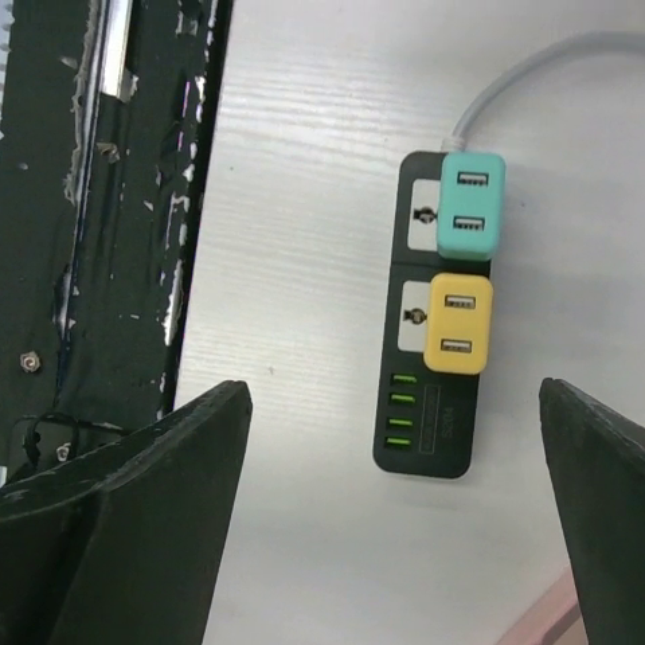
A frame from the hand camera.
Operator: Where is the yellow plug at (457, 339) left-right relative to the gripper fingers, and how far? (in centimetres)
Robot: 2.6 cm right
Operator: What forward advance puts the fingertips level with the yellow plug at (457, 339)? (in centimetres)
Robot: 6.4 cm
